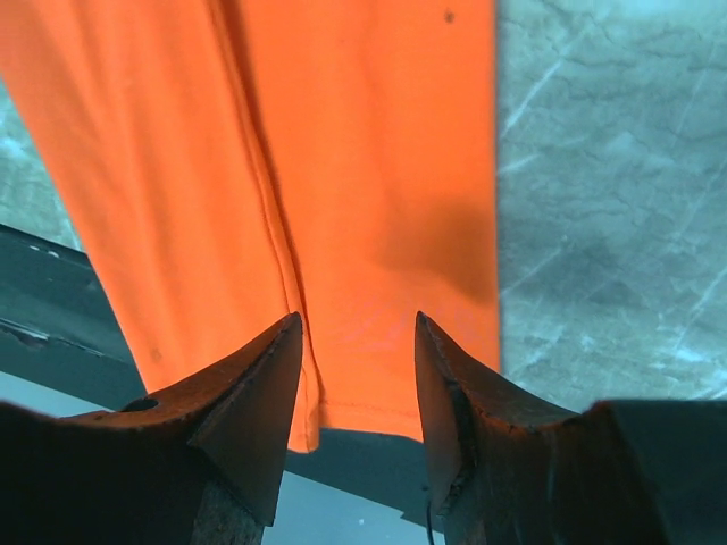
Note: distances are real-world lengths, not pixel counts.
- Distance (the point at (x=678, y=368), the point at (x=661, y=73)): 0.13m
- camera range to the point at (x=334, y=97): 0.16m
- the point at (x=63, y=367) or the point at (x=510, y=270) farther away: the point at (x=63, y=367)
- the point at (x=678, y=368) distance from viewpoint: 0.19m
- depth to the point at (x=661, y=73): 0.14m
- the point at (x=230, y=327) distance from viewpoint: 0.23m
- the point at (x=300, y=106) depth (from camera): 0.16m
